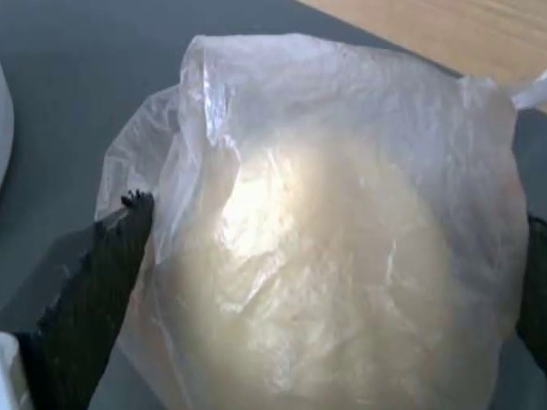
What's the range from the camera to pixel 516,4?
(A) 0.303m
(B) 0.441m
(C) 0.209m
(C) 0.209m
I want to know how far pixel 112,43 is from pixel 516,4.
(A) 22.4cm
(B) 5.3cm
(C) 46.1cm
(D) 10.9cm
(A) 22.4cm
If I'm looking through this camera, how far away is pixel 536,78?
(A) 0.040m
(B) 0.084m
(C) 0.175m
(C) 0.175m
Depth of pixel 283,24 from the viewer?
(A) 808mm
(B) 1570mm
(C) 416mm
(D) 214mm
(D) 214mm
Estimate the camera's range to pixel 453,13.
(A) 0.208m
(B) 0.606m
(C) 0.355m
(A) 0.208m
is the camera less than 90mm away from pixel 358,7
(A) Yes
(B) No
(B) No
